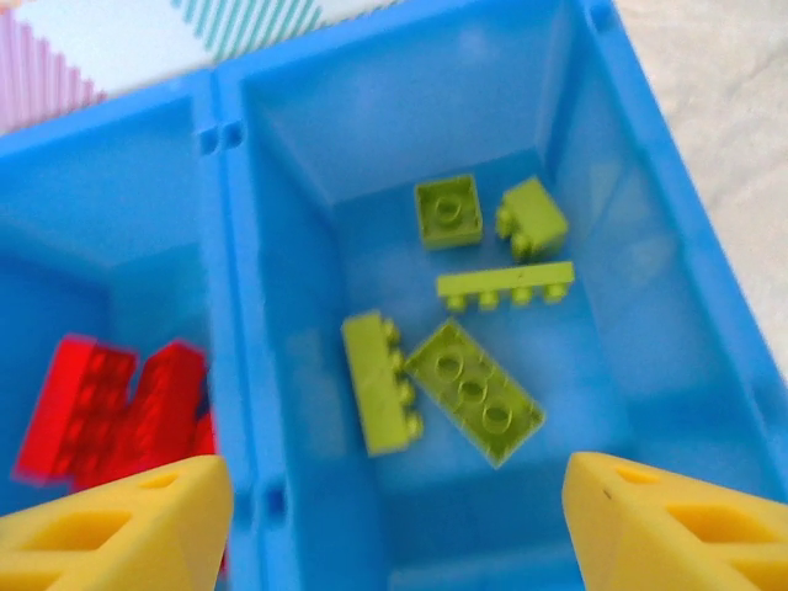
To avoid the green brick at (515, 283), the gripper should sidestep left.
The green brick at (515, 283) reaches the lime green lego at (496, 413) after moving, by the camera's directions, 1 cm to the left, 6 cm down and 0 cm back.
